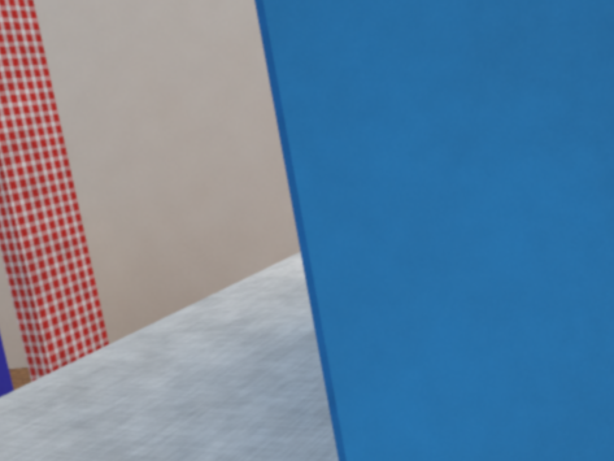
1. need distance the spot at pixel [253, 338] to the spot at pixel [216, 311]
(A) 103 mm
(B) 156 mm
B
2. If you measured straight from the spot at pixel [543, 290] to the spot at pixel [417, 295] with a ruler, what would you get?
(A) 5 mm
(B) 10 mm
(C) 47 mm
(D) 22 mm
C
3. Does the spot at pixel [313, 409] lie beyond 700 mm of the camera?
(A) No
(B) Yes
A
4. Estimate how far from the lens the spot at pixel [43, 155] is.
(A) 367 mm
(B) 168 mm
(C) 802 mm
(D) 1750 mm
D
